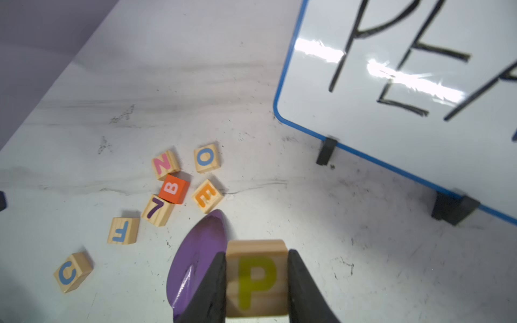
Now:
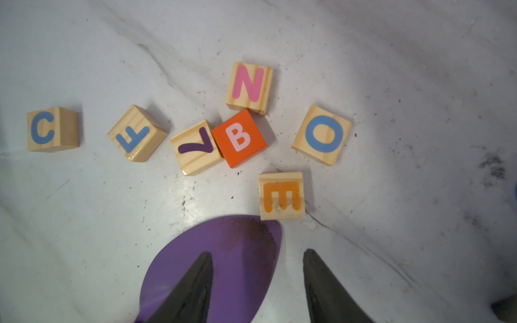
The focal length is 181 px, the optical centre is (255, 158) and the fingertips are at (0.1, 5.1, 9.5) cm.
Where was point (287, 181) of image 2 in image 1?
[203, 187]
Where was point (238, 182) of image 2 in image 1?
[187, 209]
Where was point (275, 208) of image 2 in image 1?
[206, 202]
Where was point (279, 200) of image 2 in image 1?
[205, 198]
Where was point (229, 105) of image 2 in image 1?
[160, 179]
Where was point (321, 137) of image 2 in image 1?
[205, 158]
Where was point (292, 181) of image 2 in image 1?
[205, 185]
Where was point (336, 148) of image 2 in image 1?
[214, 157]
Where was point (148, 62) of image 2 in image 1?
[110, 194]
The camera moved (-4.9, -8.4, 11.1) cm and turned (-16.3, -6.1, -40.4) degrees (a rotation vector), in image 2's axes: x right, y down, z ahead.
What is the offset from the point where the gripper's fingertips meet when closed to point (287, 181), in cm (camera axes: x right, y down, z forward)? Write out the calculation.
Match in image 1: (203, 187)
Lens distortion: small
With the camera's turn undone = (203, 187) rotated by (16.3, 6.1, 40.4) degrees = (232, 105)
Parallax in y = 105 − 181 = -76 px
Pixels from centre = 105 − 158 = -53 px
Depth = (focal length × move down − pixels from centre × move ahead) / parallax = (181 × (-8.4) − (-53) × 11.1) / (-76) = (-1520.4 − (-588.3)) / (-76) = -932.1 / (-76) = 12.3 cm
Right of the camera ≈ 2.2 cm
Down from the camera ≈ 1.4 cm
From the fingertips = (right, down, depth) − fingertips = (2.2, 1.4, 12.3) − (0.1, 5.1, 9.5) = (2.1, -3.7, 2.8) cm
Between the fingers? no
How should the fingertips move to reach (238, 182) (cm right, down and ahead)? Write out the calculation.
Match in image 1: (187, 209)
Lens distortion: small
With the camera's turn undone = (187, 209) rotated by (16.3, 6.1, 40.4) degrees = (208, 112)
Parallax in y = 112 − 182 = -70 px
Pixels from centre = 112 − 158 = -46 px
Depth = (focal length × move down − pixels from centre × move ahead) / parallax = (181 × (-8.4) − (-46) × 11.1) / (-70) = (-1520.4 − (-510.6)) / (-70) = -1009.8 / (-70) = 14.4 cm
Right of the camera ≈ -1.4 cm
Down from the camera ≈ 1.7 cm
From the fingertips = (right, down, depth) − fingertips = (-1.4, 1.7, 14.4) − (0.1, 5.1, 9.5) = (-1.5, -3.4, 4.9) cm
Between the fingers? no
